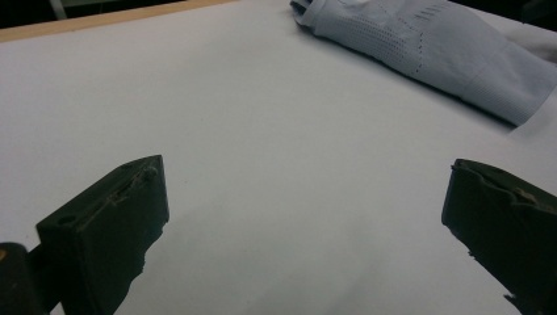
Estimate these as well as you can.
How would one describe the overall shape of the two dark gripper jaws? Blocky, with rough, uneven edges
Is point (88, 50) nearer to the camera than point (503, 202), or the other way round? point (503, 202)
What distance is point (235, 139) from the camera at? 21.2 cm
What depth does the camera see the garment seen at (435, 54) at? 27.7 cm
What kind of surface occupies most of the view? Most of the view is occupied by a plain, smooth white tabletop.
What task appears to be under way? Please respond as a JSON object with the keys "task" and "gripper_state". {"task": "apparently handling a piece of grey fabric", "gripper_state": "open and empty"}
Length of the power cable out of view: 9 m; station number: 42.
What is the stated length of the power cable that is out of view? 9 m
